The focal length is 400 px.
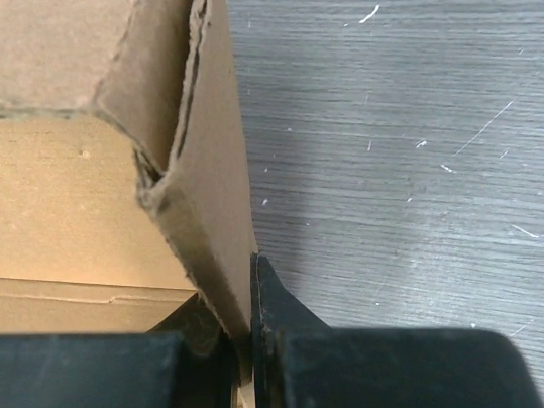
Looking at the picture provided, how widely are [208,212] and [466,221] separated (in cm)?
17.3

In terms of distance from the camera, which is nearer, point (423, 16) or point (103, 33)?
point (103, 33)

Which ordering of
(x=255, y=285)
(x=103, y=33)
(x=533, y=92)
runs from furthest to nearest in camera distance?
(x=533, y=92), (x=255, y=285), (x=103, y=33)

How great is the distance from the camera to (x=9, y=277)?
0.22 meters

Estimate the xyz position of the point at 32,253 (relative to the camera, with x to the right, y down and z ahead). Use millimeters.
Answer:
(-126, 26, 200)

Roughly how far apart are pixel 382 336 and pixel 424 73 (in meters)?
0.20

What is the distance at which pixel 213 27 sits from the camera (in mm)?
81

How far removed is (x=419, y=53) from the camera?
0.21m

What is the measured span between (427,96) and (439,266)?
0.09 meters

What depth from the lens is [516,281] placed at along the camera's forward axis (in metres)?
0.20

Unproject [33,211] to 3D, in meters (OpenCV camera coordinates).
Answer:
(-0.108, 0.003, 0.173)

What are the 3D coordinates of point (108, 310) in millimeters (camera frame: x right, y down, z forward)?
(-90, 58, 210)

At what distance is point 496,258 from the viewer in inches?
7.98

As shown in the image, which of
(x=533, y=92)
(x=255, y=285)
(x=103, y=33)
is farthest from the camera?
(x=533, y=92)

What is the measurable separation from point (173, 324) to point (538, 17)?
0.22m

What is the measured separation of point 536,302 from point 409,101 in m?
0.12

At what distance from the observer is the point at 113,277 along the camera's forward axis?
21.2 centimetres

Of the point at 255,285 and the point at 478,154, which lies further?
the point at 478,154

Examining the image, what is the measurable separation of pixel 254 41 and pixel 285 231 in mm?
106

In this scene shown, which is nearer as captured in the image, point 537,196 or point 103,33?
point 103,33

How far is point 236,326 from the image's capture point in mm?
91

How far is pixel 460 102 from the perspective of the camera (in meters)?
0.20

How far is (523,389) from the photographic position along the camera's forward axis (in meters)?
0.03
